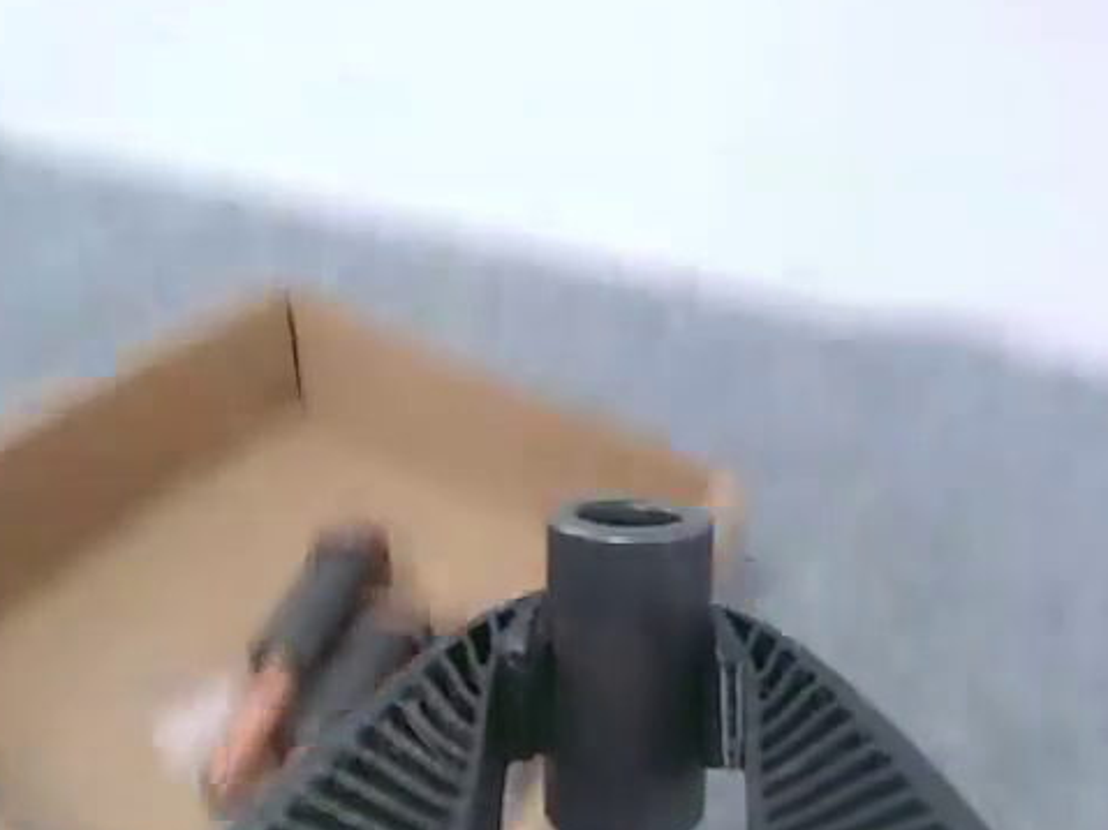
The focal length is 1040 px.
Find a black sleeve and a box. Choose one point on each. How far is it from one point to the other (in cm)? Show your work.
Black sleeve: pixel (628, 669), depth ~ 11.6 cm
Box: pixel (119, 461), depth ~ 28.0 cm
Difference across the image ~ 14.7 cm
Depth difference = 28.0 - 11.6 = 16.4 cm
Total distance = sqrt(difference across the image**2 + depth difference**2) = sqrt(14.7**2 + 16.4**2) = 22.0 cm
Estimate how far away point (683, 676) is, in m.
0.118
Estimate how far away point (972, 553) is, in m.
0.331
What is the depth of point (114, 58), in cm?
45.6
